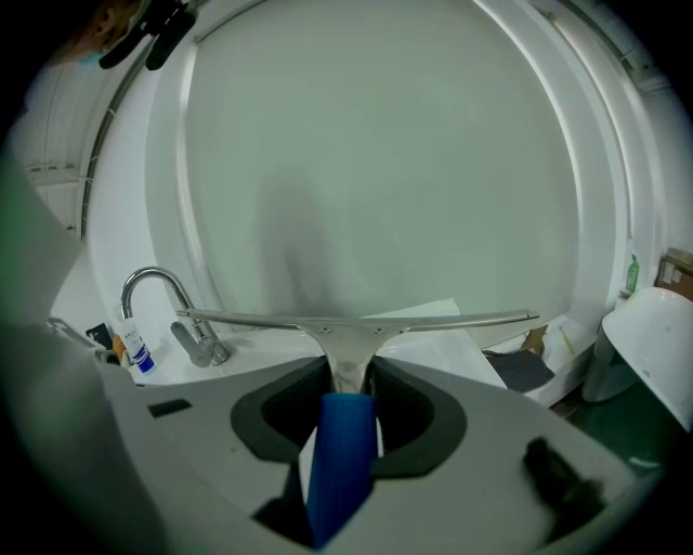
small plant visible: Nope
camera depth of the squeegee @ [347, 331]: 11.5 centimetres
